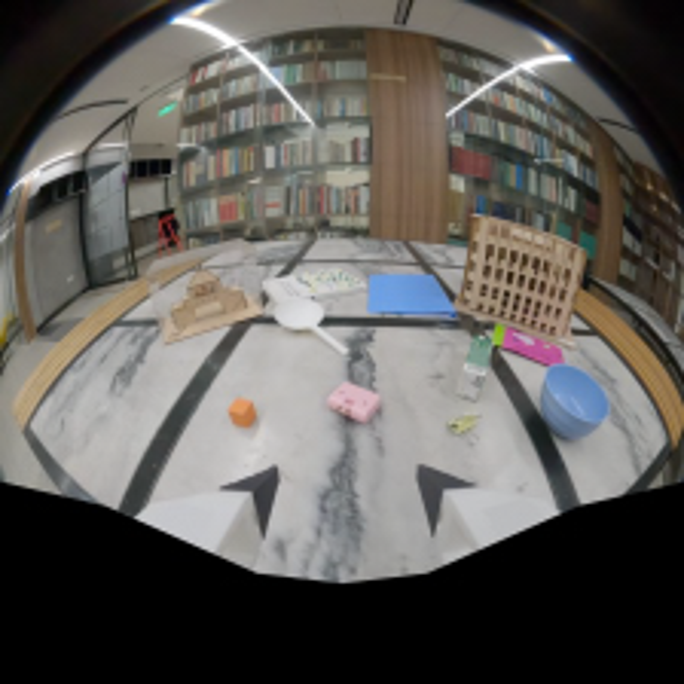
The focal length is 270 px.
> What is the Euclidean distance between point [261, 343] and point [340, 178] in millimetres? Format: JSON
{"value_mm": 2383}
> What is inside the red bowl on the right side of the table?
The bowl is blue and appears empty.
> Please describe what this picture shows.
A gripper is positioned over a marble-patterned surface holding assorted small items, with tall shelves full of books in the background.
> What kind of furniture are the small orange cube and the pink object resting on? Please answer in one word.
Table
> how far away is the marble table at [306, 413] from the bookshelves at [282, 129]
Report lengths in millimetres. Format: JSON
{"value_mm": 2609}
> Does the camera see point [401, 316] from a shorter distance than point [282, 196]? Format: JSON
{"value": true}
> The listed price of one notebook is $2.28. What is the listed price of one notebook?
$2.28
